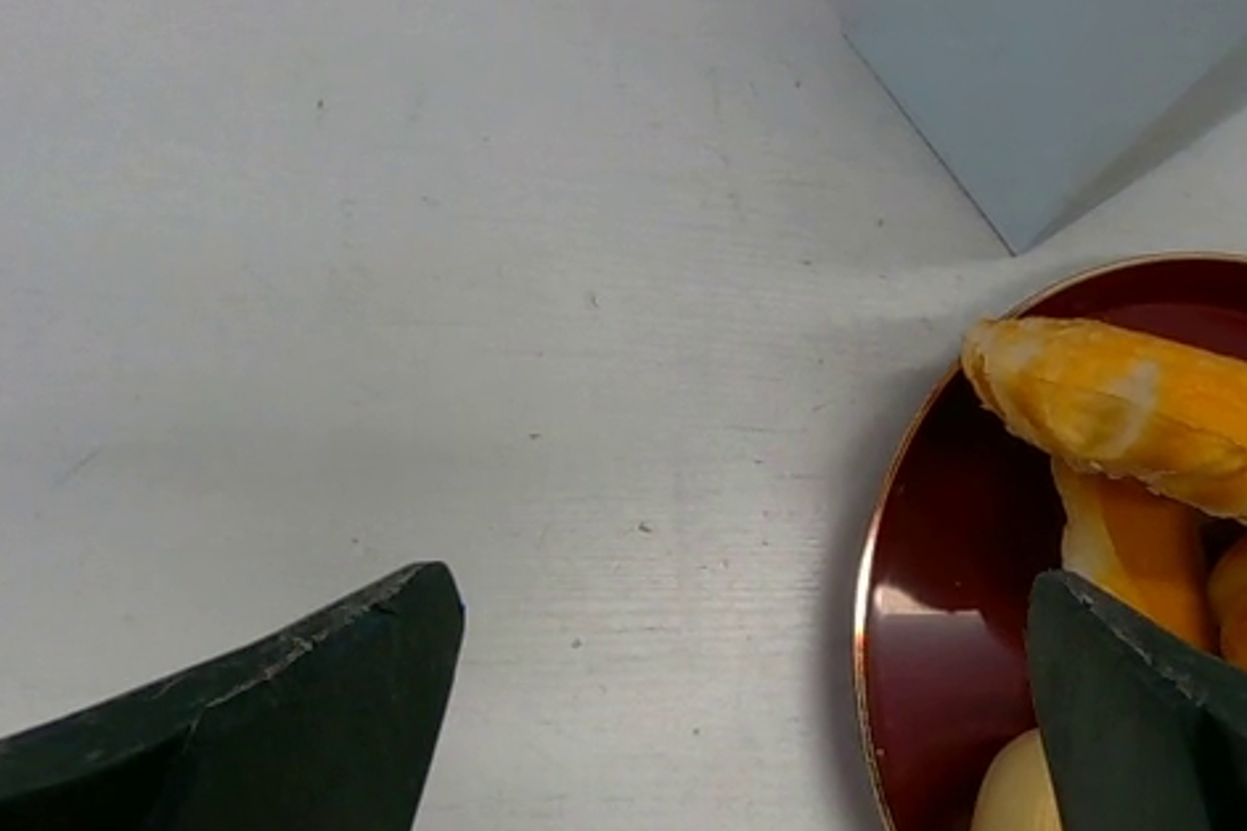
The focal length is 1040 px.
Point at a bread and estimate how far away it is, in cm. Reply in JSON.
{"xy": [1192, 419], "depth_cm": 25.3}
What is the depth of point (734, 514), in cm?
35.2
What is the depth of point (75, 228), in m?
0.326
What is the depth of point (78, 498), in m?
0.308
